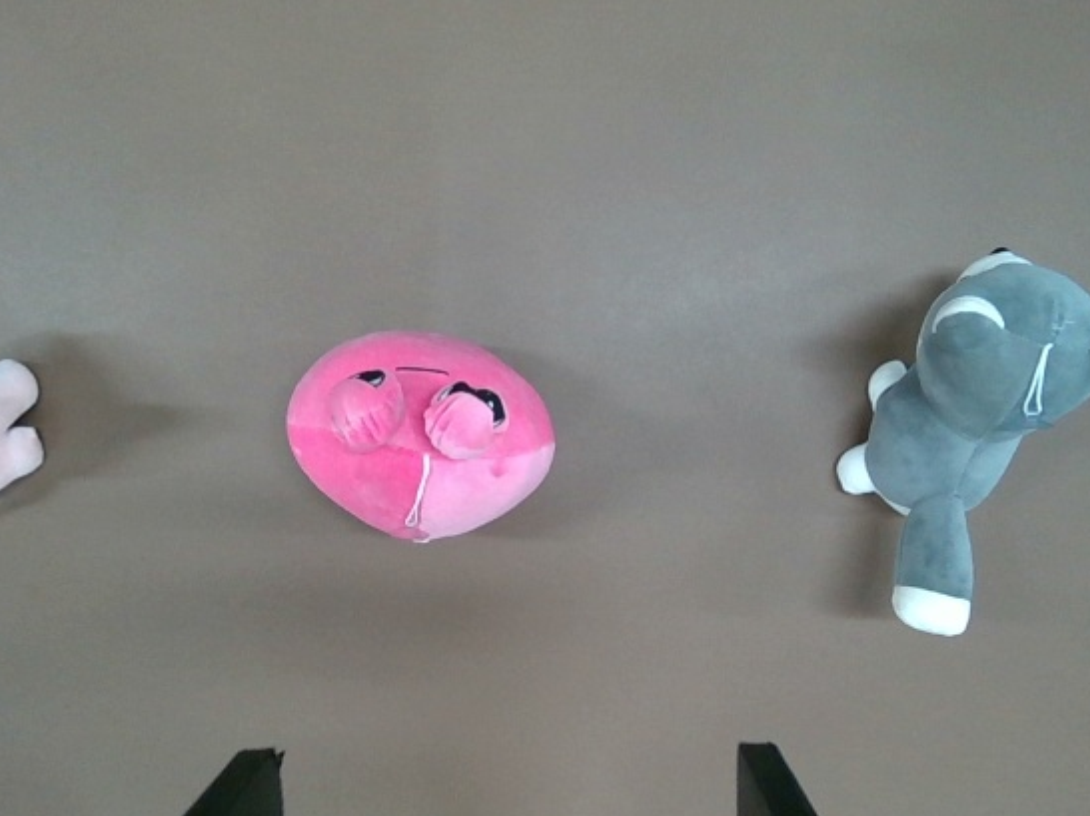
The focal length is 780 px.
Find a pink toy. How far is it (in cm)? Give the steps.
Location: (412, 425)
Edges: (322, 359), (515, 504)
Size in pixels = sqrt((515 - 322)**2 + (504 - 359)**2) = 241 px
Real size ~ 16.6 cm
Distance from the camera = focal length * real size / size in pixels = 780 * 16.6 / 241 = 53.7 cm
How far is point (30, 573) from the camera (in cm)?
65.8
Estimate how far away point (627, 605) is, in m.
0.66
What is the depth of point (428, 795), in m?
0.68
